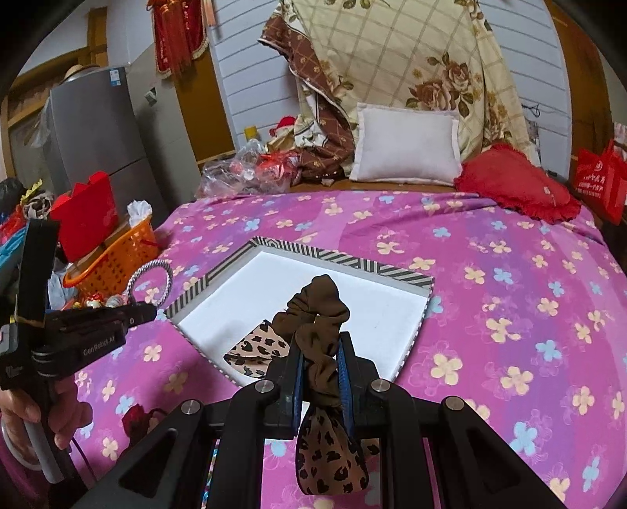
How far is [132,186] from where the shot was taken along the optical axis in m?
1.01

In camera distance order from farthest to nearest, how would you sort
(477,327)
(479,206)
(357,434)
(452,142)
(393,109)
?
(393,109) → (452,142) → (479,206) → (477,327) → (357,434)

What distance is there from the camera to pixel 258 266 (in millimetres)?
427

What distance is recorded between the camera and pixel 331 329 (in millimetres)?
115

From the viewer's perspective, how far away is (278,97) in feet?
3.00

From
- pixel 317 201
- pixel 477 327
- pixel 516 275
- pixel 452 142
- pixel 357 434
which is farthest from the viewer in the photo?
pixel 452 142

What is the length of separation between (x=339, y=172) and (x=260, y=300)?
670 mm

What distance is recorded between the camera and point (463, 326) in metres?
0.25

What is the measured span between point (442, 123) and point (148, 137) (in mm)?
1864

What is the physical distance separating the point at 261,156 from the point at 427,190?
26.60 inches

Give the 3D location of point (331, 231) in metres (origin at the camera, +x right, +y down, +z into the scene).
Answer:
(0.030, -0.088, 0.456)

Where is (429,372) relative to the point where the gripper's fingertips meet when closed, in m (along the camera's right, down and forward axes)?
(0.119, 0.063, 0.092)

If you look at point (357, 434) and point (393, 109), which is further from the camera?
point (393, 109)

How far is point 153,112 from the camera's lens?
43.59 inches

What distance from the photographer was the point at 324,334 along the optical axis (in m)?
0.11

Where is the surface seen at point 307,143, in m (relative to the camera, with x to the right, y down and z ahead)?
(-0.031, -0.517, 0.827)

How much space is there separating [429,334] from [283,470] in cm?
21.7

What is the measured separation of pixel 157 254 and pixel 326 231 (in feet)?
1.60

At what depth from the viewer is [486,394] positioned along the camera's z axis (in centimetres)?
18.1

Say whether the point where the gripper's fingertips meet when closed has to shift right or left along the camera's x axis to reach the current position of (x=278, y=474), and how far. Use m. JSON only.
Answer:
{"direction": "left", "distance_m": 0.036}

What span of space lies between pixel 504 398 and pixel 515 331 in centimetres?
9.8

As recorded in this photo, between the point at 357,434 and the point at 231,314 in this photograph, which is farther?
the point at 231,314

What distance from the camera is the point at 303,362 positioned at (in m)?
0.10

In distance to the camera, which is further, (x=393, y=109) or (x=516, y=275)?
(x=393, y=109)

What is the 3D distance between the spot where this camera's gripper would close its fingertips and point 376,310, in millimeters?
188

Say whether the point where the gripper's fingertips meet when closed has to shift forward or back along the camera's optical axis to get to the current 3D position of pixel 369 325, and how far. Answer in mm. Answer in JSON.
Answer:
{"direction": "forward", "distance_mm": 156}

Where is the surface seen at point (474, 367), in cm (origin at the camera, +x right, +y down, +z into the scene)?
(17.2, 9.8, 20.9)
